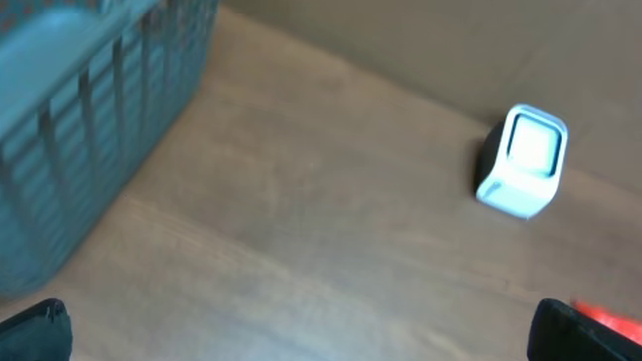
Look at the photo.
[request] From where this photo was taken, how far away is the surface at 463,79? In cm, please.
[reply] Looks like 67.2 centimetres.
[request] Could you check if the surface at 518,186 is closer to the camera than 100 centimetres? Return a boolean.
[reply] True
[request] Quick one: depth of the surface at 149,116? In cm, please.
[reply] Depth: 39.8 centimetres.
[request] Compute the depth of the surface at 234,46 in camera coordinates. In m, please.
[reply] Looks like 0.644 metres.
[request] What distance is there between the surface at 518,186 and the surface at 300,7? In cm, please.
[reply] Roughly 40.9 centimetres.
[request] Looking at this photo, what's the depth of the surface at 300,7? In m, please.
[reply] Estimated at 0.668 metres.
